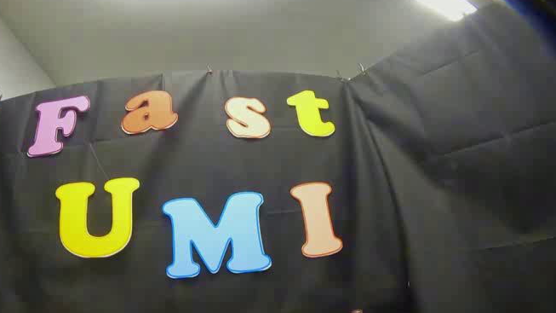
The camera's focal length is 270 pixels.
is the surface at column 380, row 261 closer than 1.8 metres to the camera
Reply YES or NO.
YES
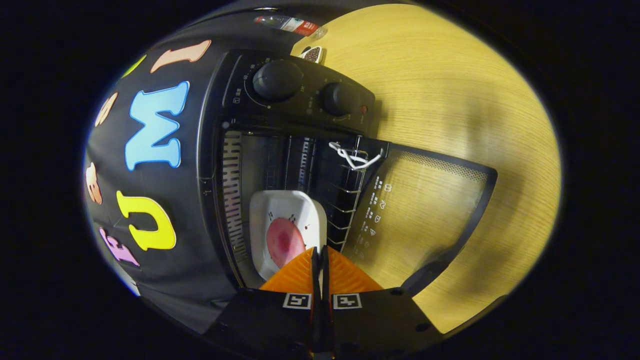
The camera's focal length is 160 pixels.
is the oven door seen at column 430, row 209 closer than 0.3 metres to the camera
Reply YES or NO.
YES
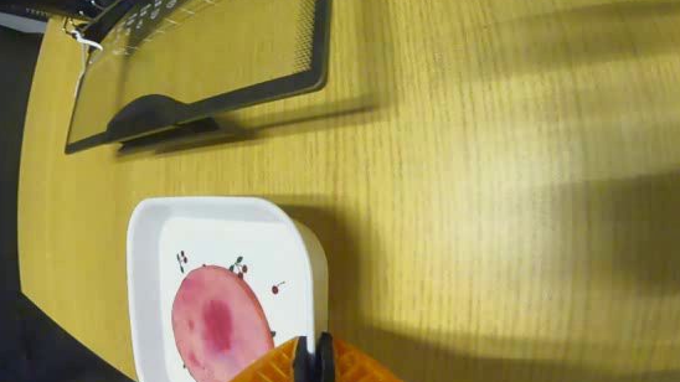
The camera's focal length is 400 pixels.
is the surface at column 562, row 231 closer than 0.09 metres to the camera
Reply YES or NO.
NO
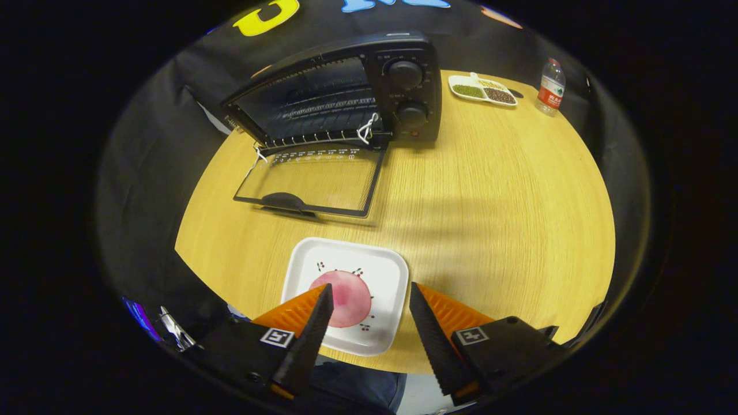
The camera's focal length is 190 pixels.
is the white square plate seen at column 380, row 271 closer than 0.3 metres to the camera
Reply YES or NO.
YES
